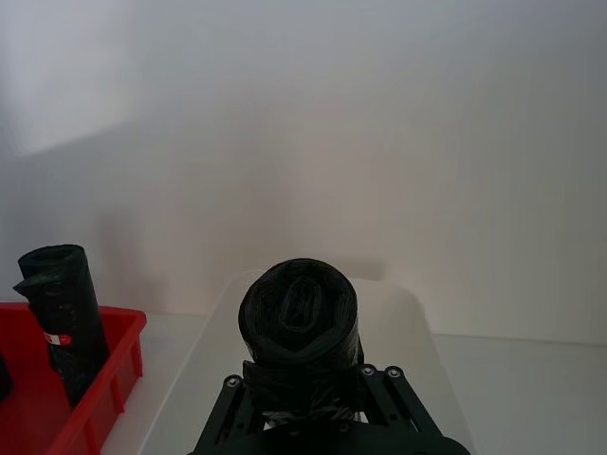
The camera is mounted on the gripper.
Prompt: How much is the width of the black cylinder at (x=298, y=317)? In centimetres, please. Reply in plain English.
Response: Side to side, the width of the black cylinder at (x=298, y=317) is about 3.6 centimetres.

Prompt: Report the depth value at the black cylinder at (x=298, y=317). In centimetres, please. Reply in plain English.
Response: The image puts the black cylinder at (x=298, y=317) at a depth of 12.4 centimetres.

Prompt: I need the length of the black cylinder at (x=298, y=317). In centimetres, please. Reply in plain English.
Response: Judging from the image, the black cylinder at (x=298, y=317) is about 5.3 centimetres long.

